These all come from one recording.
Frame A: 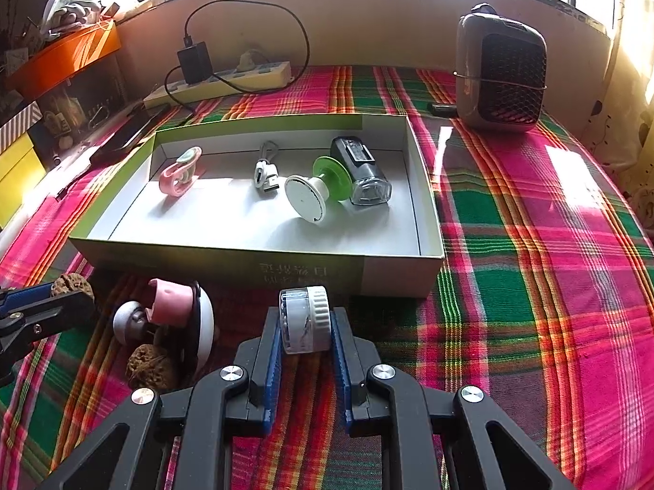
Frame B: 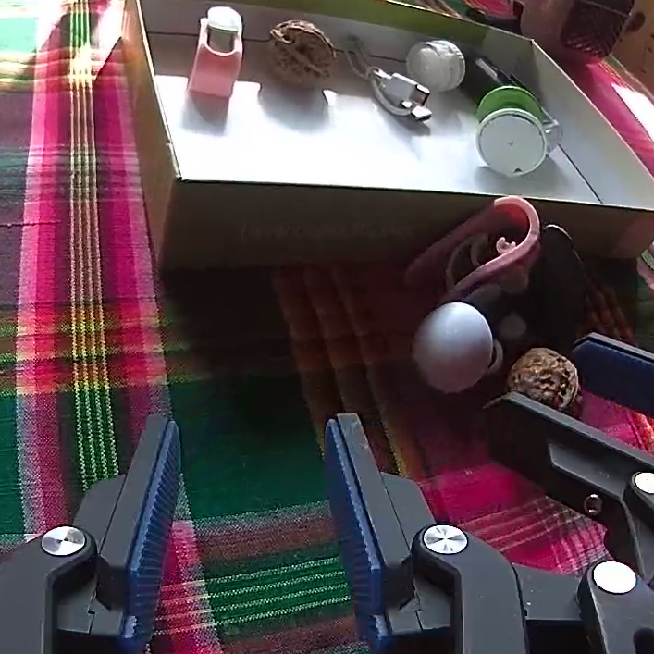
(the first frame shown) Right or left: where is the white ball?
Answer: left
